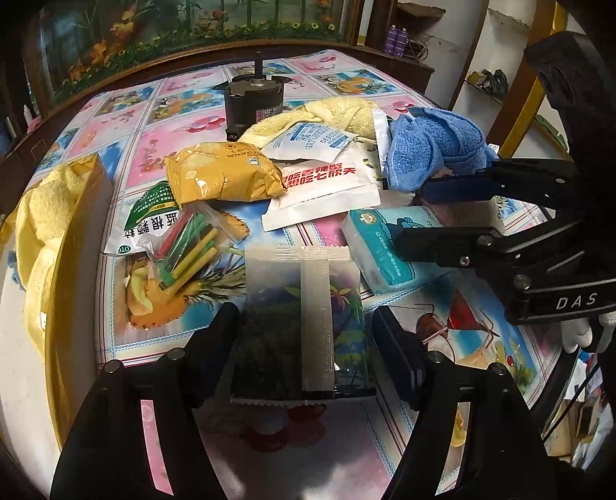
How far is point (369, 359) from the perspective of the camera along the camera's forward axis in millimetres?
111

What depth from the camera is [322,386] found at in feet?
0.312

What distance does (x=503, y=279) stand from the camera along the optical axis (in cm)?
7.0

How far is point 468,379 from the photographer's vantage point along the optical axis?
6.1 cm

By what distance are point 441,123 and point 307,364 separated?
19.9cm

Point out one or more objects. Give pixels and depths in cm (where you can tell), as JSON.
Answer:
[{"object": "yellow cracker bag", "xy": [223, 173], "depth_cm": 13.3}, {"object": "green-white packet", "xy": [150, 215], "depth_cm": 12.8}, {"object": "yellow-rimmed tray", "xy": [77, 239]}, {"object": "black motor", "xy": [254, 100], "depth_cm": 17.3}]

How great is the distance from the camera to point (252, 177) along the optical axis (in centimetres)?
14.4

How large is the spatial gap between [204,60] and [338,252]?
1.232 metres

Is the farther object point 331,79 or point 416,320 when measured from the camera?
point 331,79

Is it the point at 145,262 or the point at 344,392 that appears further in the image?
the point at 145,262

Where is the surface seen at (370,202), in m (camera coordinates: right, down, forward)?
(0.041, -0.031, 0.141)

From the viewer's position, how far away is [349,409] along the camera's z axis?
3.91 inches

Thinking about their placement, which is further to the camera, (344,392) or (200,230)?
(200,230)

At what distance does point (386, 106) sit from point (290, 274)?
33.0cm

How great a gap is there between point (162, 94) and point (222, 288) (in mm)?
421

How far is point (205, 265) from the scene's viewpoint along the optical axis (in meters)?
0.138

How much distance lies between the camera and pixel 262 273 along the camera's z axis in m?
0.127

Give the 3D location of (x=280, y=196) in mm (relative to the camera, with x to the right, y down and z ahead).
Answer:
(-18, -39, 164)
